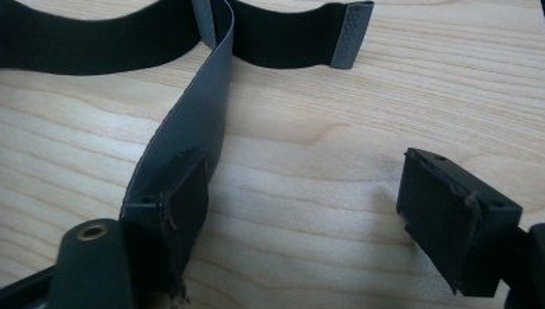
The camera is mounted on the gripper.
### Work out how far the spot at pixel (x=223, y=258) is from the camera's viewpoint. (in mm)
99 mm

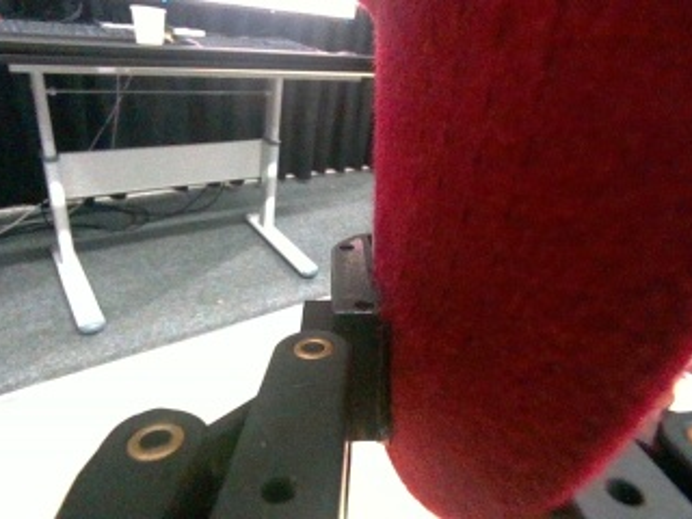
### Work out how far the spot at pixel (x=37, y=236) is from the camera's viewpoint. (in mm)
1719 mm

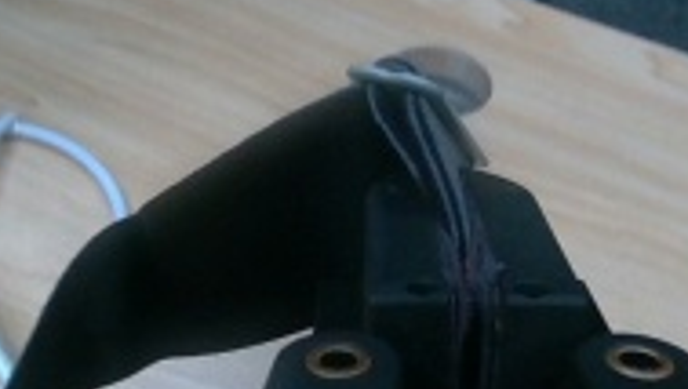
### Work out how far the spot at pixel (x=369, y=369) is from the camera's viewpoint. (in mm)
71 mm

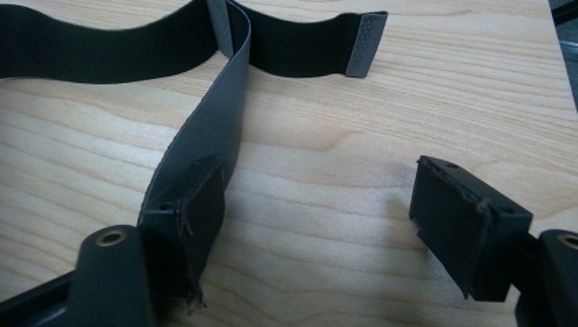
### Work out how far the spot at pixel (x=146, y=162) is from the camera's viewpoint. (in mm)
117 mm

